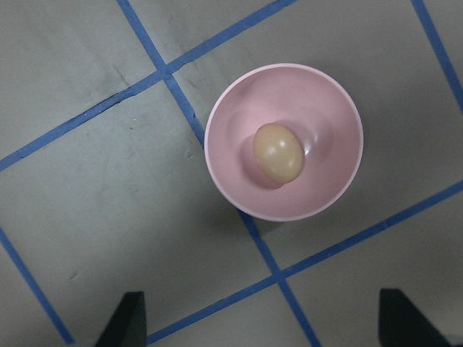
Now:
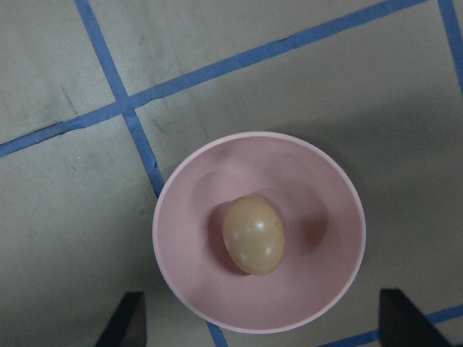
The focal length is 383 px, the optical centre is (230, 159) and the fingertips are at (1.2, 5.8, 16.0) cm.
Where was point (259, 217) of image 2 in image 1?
[280, 137]
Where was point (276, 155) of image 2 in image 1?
[287, 88]
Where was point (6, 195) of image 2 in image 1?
[80, 158]
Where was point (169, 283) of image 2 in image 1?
[222, 193]
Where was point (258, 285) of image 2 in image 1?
[287, 192]
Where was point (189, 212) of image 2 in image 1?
[226, 145]
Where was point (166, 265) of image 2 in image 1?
[219, 182]
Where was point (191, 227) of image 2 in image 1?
[230, 157]
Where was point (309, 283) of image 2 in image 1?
[325, 181]
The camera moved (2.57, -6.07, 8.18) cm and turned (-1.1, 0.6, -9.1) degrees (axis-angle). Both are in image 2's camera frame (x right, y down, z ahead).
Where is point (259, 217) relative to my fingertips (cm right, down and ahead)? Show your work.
Same point in image 1: (280, 137)
Lens distortion: small
Corrected for the turn = (280, 137) rotated by (1.1, -0.6, 9.1) degrees = (279, 138)
Disparity in y = 138 − 217 = -79 px
Pixels from centre = 138 − 159 = -21 px
Depth = (focal length × move down − pixels from centre × move ahead) ÷ disparity = (383 × (-6.07) − (-21) × 8.18) ÷ (-79) = (-2324.81 − (-171.78)) ÷ (-79) = -2153.03 ÷ (-79) = 27.3 cm
Right of the camera = (x − centre x) × depth ÷ focal length = (259 − 230) × 27.3 ÷ 383 = 2.1 cm
Down from the camera = (y − centre y) × depth ÷ focal length = (217 − 159) × 27.3 ÷ 383 = 4.1 cm
From the fingertips = (right, down, depth) − fingertips = (2.1, 4.1, 27.3) − (1.2, 5.8, 16.0) = (0.9, -1.7, 11.3) cm
Between the fingers? no
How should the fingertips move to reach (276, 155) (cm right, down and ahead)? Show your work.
Same point in image 1: (287, 88)
Lens distortion: small
Corrected for the turn = (287, 88) rotated by (1.1, -0.6, 9.1) degrees = (294, 90)
Disparity in y = 90 − 155 = -65 px
Pixels from centre = 90 − 159 = -69 px
Depth = (focal length × move down − pixels from centre × move ahead) ÷ disparity = (383 × (-6.07) − (-69) × 8.18) ÷ (-65) = (-2324.81 − (-564.42)) ÷ (-65) = -1760.39 ÷ (-65) = 27.1 cm
Right of the camera = (x − centre x) × depth ÷ focal length = (276 − 230) × 27.1 ÷ 383 = 3.3 cm
Down from the camera = (y − centre y) × depth ÷ focal length = (155 − 159) × 27.1 ÷ 383 = -0.3 cm
From the fingertips = (right, down, depth) − fingertips = (3.3, -0.3, 27.1) − (1.2, 5.8, 16.0) = (2.1, -6.1, 11.1) cm
Between the fingers? no
